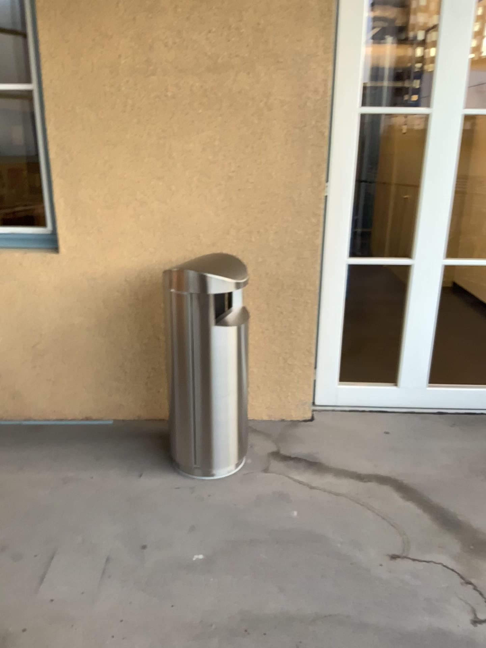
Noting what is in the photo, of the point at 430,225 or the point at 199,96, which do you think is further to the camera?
the point at 430,225

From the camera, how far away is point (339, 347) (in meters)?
4.01

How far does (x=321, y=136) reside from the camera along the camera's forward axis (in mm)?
2793

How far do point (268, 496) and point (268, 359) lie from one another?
814 millimetres

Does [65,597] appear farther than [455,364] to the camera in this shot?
No

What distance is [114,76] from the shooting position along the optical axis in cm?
262

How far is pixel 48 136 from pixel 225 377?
4.99 feet

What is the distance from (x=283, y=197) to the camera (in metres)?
2.80

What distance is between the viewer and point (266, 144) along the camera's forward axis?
2.72 metres

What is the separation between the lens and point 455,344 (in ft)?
14.2

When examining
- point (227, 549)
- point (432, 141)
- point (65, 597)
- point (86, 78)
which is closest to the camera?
point (65, 597)

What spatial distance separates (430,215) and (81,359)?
6.87 feet

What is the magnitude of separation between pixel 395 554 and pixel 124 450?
4.78 feet

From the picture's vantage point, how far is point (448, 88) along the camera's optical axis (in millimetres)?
2760

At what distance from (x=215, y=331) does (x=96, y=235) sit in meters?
0.94

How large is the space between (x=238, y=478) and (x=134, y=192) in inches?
60.3

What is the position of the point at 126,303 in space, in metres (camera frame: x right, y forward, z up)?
(-0.63, 2.98, 0.07)

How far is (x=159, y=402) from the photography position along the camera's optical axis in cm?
317

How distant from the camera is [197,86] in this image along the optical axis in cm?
263

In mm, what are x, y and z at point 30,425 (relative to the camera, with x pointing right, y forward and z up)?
(-1237, 3174, -634)

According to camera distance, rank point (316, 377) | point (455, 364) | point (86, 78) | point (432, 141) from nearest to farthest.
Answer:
point (86, 78) → point (432, 141) → point (316, 377) → point (455, 364)

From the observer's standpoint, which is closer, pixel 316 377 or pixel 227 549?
pixel 227 549

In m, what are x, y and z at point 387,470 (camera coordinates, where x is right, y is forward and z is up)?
(0.72, 2.70, -0.77)
